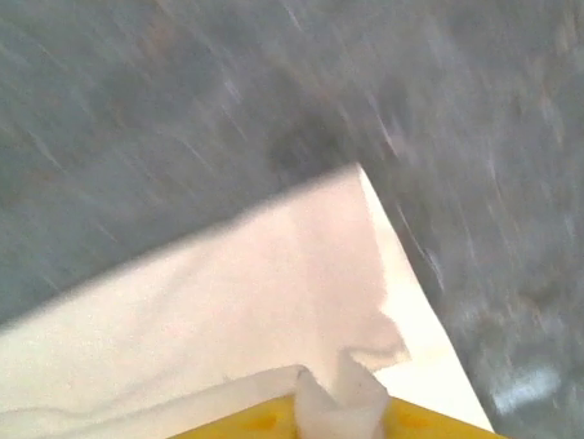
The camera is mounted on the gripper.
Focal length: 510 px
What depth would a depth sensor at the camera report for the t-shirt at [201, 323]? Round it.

16 centimeters

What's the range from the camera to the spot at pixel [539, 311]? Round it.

15 centimeters

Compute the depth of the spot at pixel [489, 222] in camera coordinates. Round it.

15 centimeters

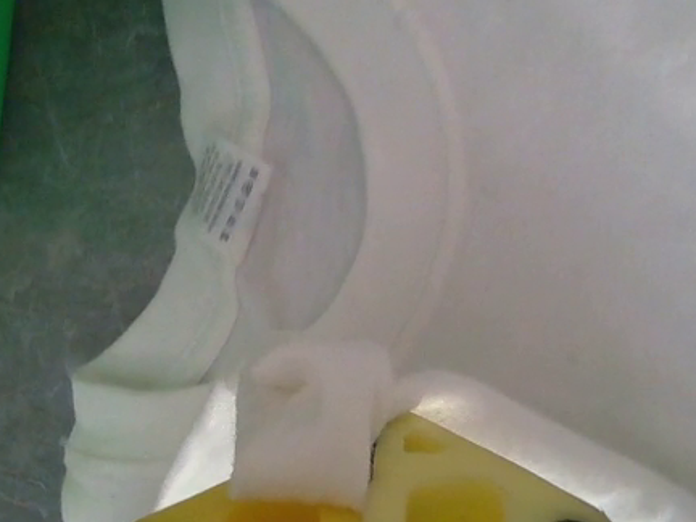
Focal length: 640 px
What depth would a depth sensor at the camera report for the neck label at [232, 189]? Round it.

19 centimeters

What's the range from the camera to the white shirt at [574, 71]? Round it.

16 centimeters

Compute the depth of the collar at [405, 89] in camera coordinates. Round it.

17 centimeters

